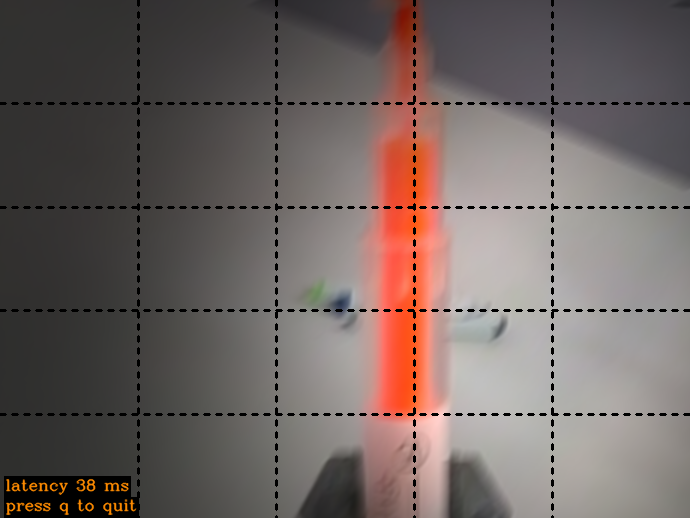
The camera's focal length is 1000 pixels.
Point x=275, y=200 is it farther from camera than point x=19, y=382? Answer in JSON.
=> {"answer": true}
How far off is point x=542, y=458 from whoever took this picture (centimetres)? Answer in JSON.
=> {"answer_cm": 46.5}
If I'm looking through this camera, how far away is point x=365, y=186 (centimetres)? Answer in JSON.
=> {"answer_cm": 64.6}
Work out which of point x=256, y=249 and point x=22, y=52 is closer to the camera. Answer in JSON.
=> {"answer": "point x=256, y=249"}
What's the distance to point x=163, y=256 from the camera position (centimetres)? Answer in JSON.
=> {"answer_cm": 54.6}
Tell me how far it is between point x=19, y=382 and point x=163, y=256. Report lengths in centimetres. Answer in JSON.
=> {"answer_cm": 12.1}
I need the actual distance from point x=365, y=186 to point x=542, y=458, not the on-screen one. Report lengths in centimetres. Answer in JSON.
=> {"answer_cm": 24.3}
